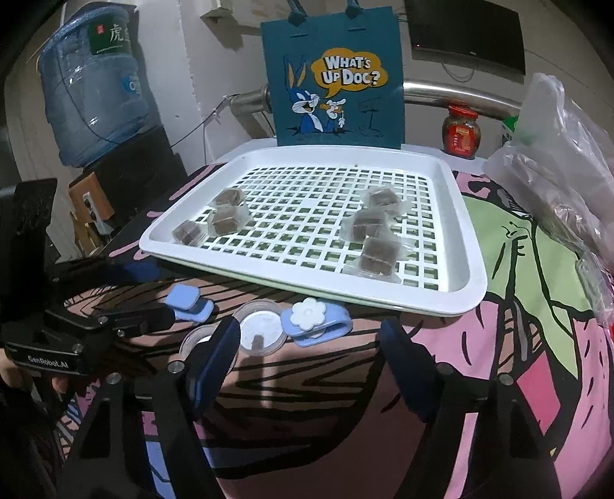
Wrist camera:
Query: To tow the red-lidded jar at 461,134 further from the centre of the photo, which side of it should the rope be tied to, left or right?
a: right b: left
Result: a
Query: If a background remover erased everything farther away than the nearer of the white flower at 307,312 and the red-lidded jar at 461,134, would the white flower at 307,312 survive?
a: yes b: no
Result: a
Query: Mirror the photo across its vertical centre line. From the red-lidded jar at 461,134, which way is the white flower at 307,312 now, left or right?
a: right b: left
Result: a
